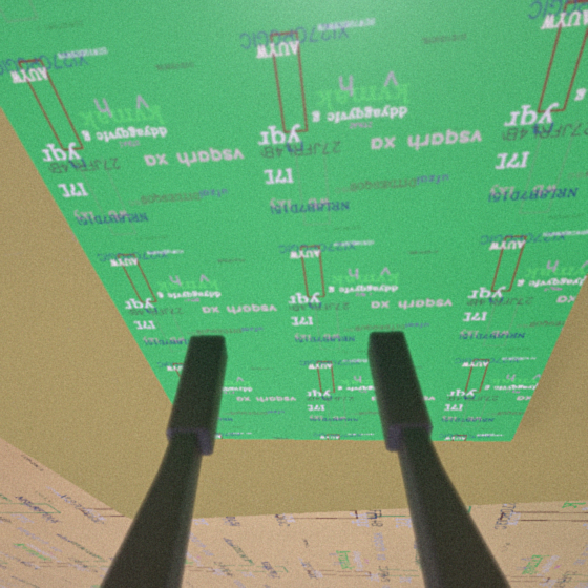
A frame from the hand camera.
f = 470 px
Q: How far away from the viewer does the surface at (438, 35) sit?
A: 4.1 inches
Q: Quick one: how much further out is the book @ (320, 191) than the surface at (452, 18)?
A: 1.3 inches
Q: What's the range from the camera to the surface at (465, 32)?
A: 4.0 inches
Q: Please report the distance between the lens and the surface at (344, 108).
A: 4.6 inches
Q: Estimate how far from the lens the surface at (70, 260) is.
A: 6.9 inches
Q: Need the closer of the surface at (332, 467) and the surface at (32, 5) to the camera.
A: The surface at (32, 5)
